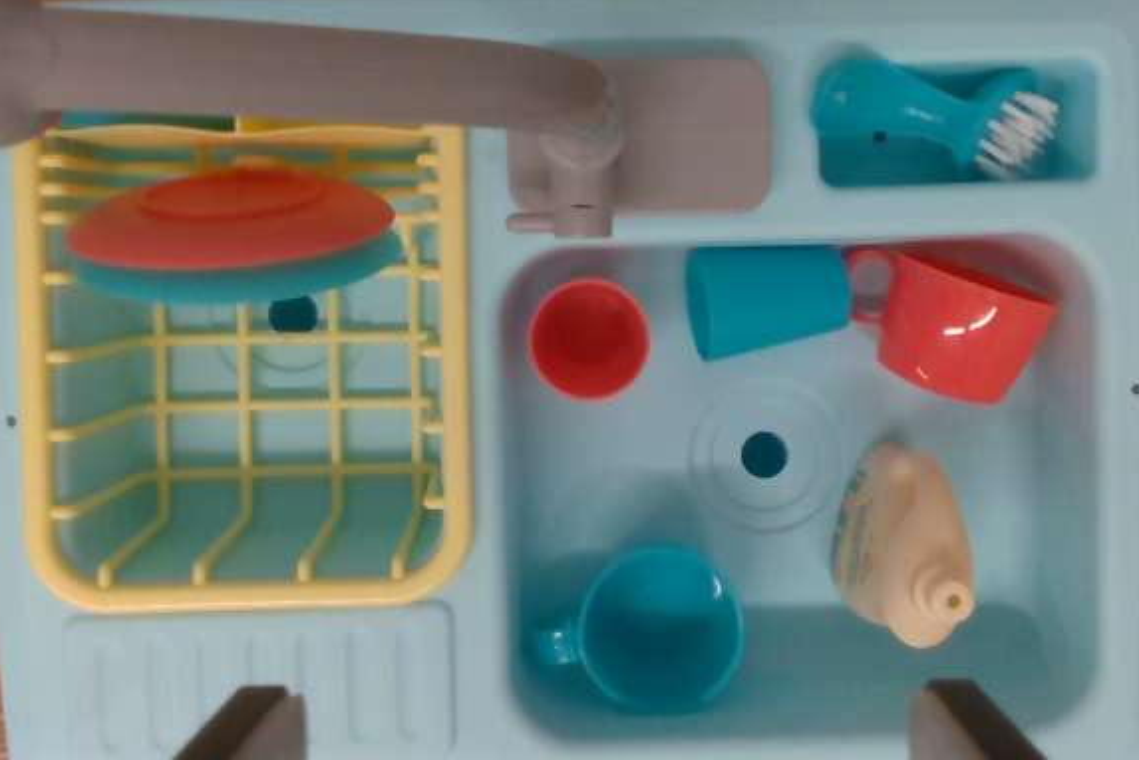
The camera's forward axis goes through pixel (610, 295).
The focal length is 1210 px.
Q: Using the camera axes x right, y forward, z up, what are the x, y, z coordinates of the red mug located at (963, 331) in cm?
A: (12.0, 41.5, -1.2)
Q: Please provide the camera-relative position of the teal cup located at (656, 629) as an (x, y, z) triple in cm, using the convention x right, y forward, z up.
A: (1.7, 45.8, -12.6)
